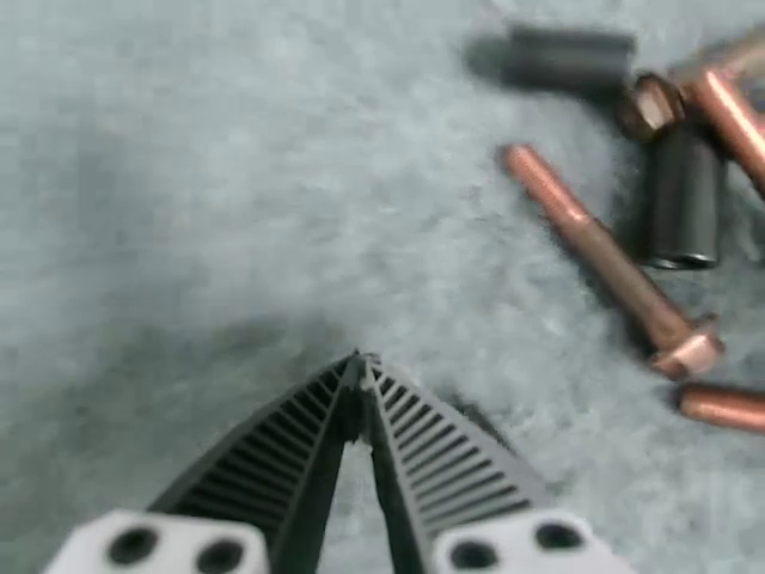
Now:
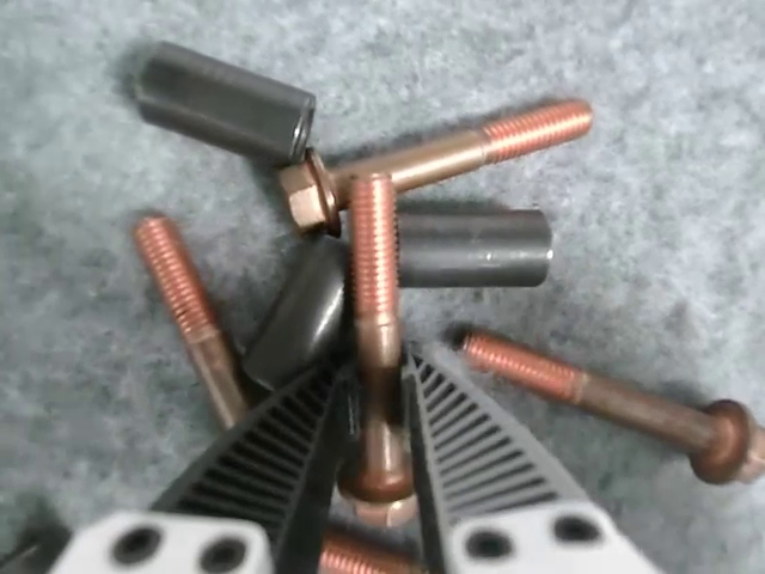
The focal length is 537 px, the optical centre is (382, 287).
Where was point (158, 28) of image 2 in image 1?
[487, 21]
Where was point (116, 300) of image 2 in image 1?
[490, 221]
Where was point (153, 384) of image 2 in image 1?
[531, 281]
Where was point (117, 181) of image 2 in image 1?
[476, 134]
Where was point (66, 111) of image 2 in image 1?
[431, 94]
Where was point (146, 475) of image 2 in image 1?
[538, 355]
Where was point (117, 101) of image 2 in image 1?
[467, 79]
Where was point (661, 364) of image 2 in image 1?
out of view
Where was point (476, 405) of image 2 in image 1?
on the gripper
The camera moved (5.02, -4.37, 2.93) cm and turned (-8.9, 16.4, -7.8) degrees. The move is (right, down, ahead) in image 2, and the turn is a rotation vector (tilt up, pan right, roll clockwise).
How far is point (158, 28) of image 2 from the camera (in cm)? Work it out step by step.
In image 1: (487, 21)
Lens distortion: small
Corrected for the turn = (487, 21) rotated by (8.9, -16.4, 7.8) degrees = (378, -76)
Parallax in x = 378 - 158 = 220 px
Pixels from centre = 378 - 382 = -4 px
Depth = (focal length * move right - pixels from centre * move ahead) / parallax = (537 * 5.02 - (-4) * 2.93) / 220 = (2695.74 - (-11.72)) / 220 = 2707.46 / 220 = 12.3 cm
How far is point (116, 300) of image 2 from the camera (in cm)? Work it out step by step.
In image 1: (490, 221)
Lens distortion: small
Corrected for the turn = (490, 221) rotated by (8.9, -16.4, 7.8) degrees = (350, 141)
Parallax in x = 350 - 116 = 234 px
Pixels from centre = 350 - 382 = -32 px
Depth = (focal length * move right - pixels from centre * move ahead) / parallax = (537 * 5.02 - (-32) * 2.93) / 234 = (2695.74 - (-93.76)) / 234 = 2789.5 / 234 = 11.9 cm
